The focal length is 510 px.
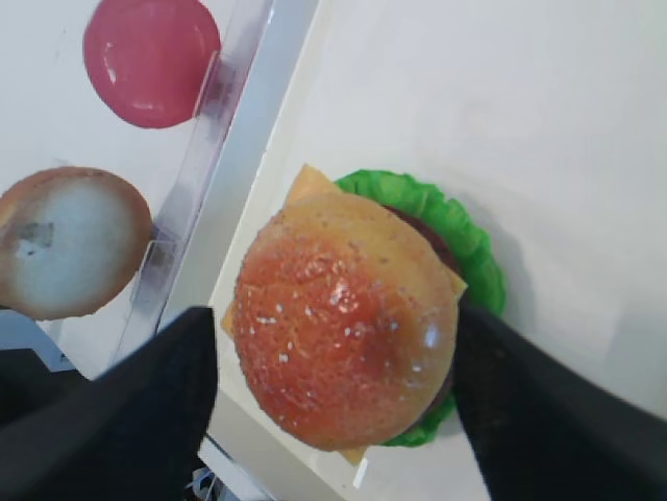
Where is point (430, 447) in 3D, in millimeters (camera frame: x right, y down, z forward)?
(43, 98, 235)

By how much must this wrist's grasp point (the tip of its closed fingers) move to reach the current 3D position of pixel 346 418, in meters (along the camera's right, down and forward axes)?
(0.003, 0.021, 0.007)

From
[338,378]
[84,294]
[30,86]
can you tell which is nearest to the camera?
[338,378]

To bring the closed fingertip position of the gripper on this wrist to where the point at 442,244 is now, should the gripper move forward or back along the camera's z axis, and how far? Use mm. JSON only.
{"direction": "forward", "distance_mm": 81}

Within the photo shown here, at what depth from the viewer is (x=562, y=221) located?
0.682 feet

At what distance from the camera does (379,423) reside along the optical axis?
0.131 meters

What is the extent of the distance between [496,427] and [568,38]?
178 millimetres

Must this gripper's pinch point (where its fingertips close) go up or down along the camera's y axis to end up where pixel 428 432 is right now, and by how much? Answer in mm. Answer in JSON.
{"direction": "down", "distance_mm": 53}

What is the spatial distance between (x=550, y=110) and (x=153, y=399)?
19.3 centimetres

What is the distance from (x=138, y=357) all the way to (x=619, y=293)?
0.583 feet

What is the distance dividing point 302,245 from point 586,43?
0.509 feet

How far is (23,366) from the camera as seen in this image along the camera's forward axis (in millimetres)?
428

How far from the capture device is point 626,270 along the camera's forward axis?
0.640 ft

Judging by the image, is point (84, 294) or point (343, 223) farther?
point (84, 294)

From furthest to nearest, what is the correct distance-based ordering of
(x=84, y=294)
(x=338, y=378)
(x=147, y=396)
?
(x=84, y=294) > (x=338, y=378) > (x=147, y=396)

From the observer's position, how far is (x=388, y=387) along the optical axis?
12.9 centimetres

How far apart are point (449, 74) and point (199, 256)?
173 mm

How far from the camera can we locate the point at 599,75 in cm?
20.5

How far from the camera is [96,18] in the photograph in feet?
0.850

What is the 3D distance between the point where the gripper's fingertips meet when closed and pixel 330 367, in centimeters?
0.9

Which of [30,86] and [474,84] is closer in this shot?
[474,84]

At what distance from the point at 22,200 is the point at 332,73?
179 mm

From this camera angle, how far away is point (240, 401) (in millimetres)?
304

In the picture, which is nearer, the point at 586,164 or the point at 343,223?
the point at 343,223

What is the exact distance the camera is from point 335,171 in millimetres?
275

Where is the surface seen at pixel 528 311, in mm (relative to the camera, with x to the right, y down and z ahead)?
(80, 32, 213)

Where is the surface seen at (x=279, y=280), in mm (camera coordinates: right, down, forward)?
(-15, 12, 135)
